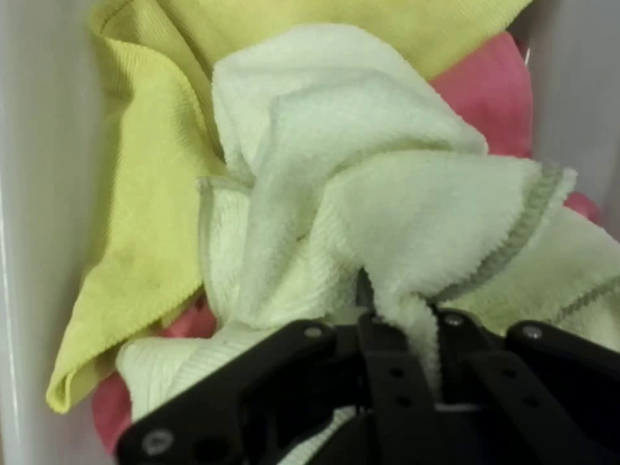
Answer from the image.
distance camera the light green cloth at pixel (379, 123)
I need it in centimetres.
14.9
What depth does the camera see pixel (149, 128) at in centimetres?
21.8
distance from camera to pixel (502, 242) in centimetres?
12.9
